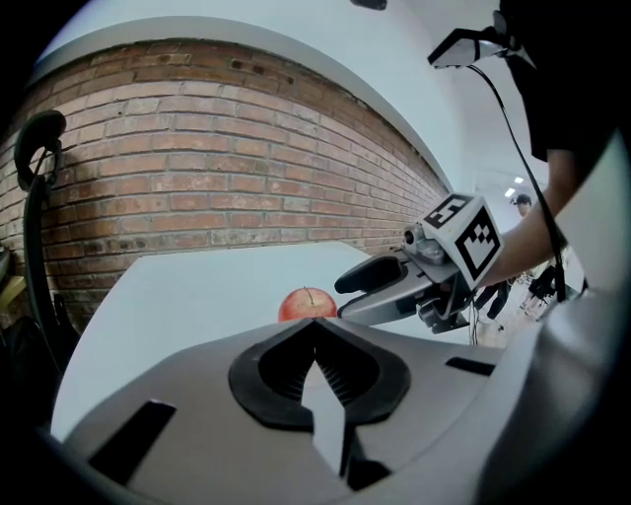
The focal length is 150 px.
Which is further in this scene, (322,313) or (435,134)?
(435,134)

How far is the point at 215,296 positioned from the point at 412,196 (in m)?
1.41

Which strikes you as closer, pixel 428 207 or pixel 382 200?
pixel 382 200

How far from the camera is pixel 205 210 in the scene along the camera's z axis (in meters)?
0.39

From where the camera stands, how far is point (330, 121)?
0.50m

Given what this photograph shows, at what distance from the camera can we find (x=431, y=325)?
0.14 m

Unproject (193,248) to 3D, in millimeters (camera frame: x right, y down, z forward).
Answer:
(-389, -8, 403)

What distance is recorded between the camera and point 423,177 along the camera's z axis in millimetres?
1102

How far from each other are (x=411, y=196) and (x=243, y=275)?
131.8cm

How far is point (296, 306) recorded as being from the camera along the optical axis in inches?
6.85

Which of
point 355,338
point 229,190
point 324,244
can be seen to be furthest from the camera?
point 324,244

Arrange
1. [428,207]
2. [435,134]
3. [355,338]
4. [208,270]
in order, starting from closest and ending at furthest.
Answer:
[355,338], [208,270], [435,134], [428,207]

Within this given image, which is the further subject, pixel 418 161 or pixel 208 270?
pixel 418 161

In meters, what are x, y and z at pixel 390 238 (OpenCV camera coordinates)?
(0.583, -0.095, 1.066)

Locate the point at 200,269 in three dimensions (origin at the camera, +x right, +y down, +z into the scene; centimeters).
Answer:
(-29.6, 5.0, 33.0)

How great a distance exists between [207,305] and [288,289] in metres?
0.17

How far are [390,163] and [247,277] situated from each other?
3.224 ft

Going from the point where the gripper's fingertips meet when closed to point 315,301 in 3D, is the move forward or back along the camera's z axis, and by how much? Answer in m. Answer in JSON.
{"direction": "forward", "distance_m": 0.069}

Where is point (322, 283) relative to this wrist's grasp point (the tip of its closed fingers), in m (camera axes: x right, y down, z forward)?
(0.012, 0.030, 0.262)

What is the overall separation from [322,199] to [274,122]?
34.6cm

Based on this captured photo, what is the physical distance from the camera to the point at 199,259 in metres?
0.37

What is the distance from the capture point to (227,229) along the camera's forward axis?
44.8 cm

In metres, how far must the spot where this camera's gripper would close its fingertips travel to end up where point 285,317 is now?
0.08

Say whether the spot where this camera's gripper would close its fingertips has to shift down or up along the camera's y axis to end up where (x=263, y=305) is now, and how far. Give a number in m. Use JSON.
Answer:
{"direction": "down", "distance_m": 0.051}

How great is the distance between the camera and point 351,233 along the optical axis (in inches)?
30.96

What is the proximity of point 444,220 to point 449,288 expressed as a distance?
6.7 centimetres

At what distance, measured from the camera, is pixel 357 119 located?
55.6 centimetres
